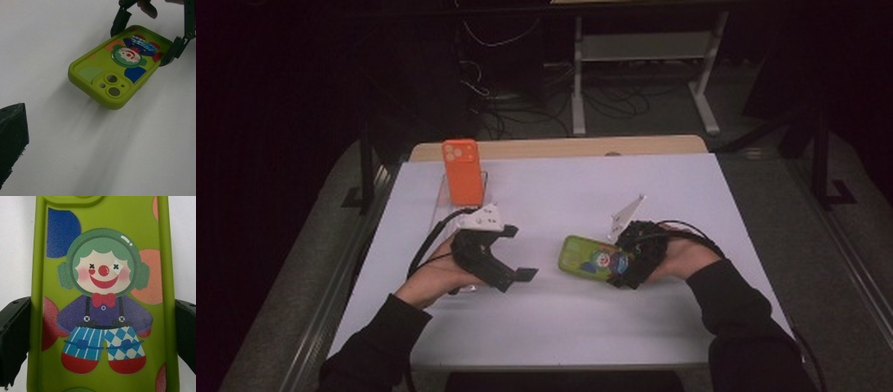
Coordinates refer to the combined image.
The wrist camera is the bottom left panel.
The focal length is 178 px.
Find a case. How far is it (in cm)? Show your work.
Location: (104, 297)
Edges: (32, 294), (172, 294)
Size in pixels = 172 - 32 = 140 px
Actual size ≈ 6.5 cm
Distance from the camera = focal length × actual size / size in pixels = 178 × 6.5 / 140 = 8.3 cm
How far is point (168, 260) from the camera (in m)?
0.082
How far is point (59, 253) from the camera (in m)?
0.085
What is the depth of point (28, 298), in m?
0.083
